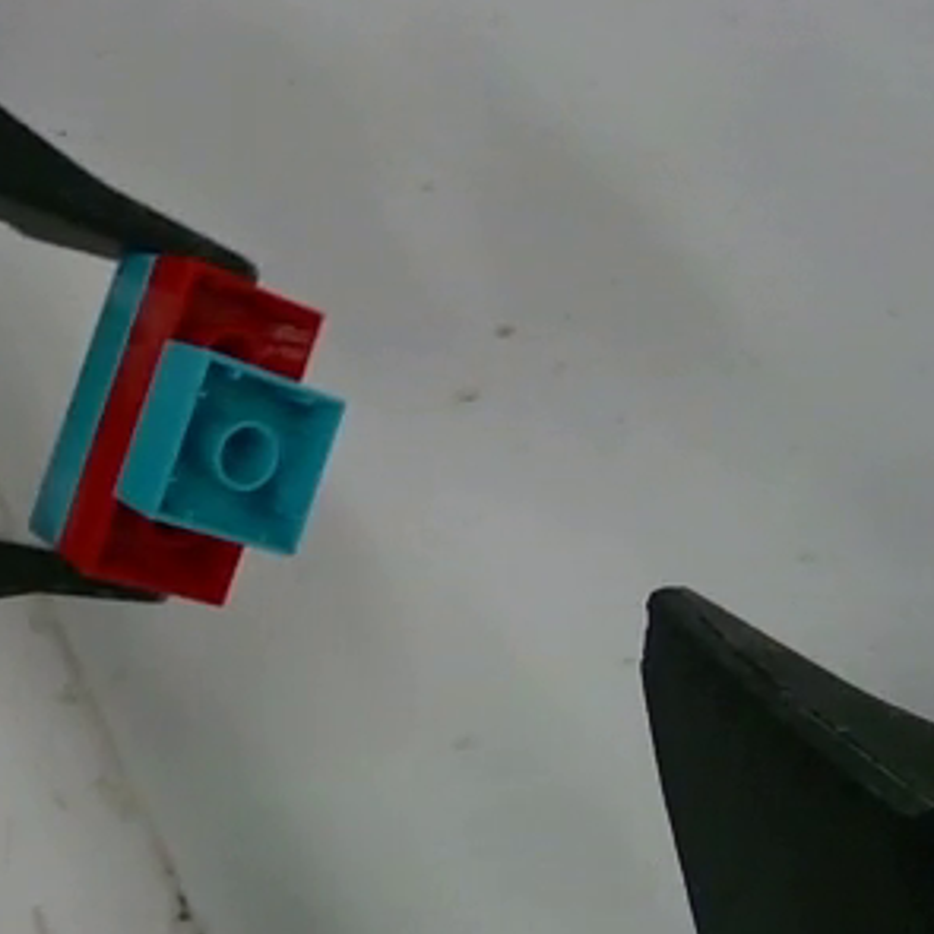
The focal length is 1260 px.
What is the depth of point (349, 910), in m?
0.412
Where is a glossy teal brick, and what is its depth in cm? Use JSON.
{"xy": [229, 444], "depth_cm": 23.6}
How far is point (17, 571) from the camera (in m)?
0.251
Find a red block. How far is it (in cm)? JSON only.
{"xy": [210, 308], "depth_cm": 24.6}
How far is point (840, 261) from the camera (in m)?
0.402
